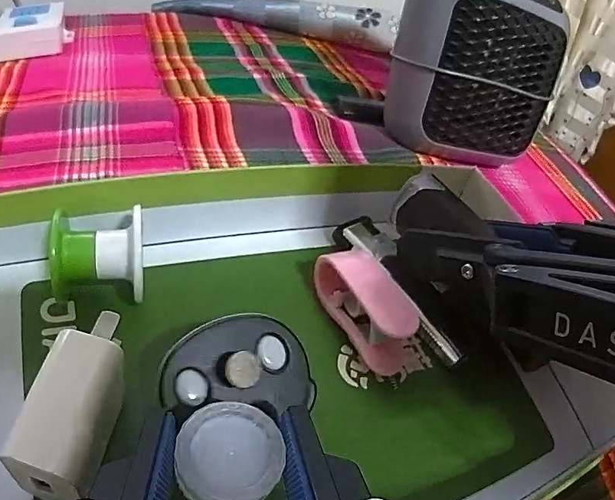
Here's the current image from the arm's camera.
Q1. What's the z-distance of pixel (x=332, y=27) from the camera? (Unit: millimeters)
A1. I'd estimate 407 millimeters.

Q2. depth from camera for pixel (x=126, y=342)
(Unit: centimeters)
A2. Close to 14.6 centimeters.

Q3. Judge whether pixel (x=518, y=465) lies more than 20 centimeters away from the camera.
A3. No

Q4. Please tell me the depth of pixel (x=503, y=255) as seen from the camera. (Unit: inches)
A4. Close to 5.2 inches.

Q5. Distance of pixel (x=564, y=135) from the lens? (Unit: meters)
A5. That's 0.864 meters.

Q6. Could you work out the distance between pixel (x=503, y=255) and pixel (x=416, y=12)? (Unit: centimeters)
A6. About 16.9 centimeters, straight-line.

